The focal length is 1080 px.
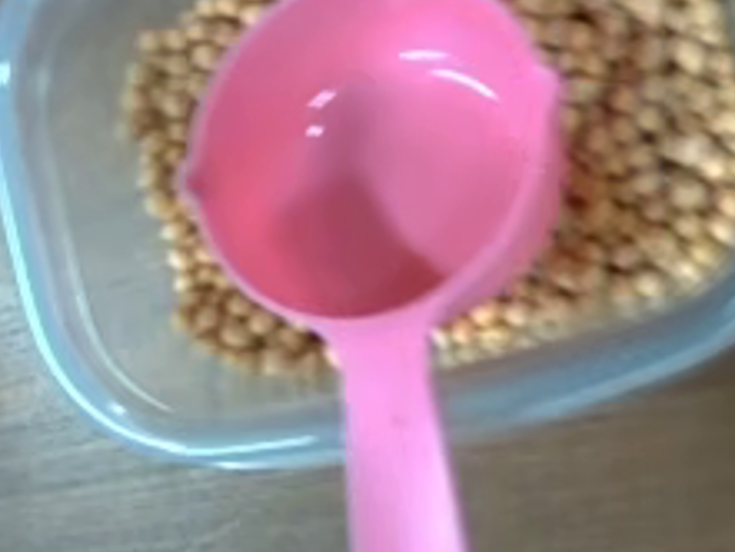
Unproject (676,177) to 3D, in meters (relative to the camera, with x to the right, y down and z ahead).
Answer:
(0.062, -0.020, 0.212)

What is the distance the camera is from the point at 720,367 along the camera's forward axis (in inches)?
9.65

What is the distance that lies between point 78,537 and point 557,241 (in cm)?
16.5

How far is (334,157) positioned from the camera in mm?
230

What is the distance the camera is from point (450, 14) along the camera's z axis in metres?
0.21

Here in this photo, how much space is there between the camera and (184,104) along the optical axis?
9.81 inches

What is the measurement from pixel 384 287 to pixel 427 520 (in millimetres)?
49

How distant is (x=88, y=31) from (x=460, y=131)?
0.08 m

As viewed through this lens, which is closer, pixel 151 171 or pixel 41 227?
pixel 41 227

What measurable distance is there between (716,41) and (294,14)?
0.08 meters

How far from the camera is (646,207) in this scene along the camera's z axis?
0.21m

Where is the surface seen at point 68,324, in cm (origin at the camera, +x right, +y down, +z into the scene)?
(-6.0, 1.0, 22.3)

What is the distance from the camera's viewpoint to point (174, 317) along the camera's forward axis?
0.806 ft

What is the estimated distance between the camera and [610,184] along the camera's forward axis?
0.724 feet

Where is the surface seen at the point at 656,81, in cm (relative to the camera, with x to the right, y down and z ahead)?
(5.9, -3.9, 21.3)

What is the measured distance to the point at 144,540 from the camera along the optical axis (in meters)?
0.30

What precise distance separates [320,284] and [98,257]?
0.05 m

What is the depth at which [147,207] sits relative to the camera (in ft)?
0.83

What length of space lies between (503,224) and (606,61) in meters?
0.05
